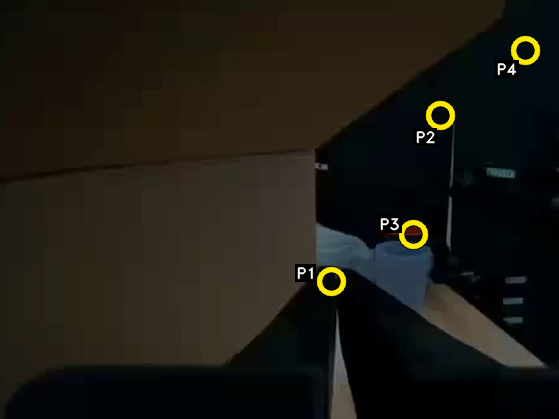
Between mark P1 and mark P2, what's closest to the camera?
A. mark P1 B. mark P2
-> A
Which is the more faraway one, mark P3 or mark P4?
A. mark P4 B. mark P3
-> A
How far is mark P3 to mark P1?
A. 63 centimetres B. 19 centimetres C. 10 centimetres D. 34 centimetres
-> A
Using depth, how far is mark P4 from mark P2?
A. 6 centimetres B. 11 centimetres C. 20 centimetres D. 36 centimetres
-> D
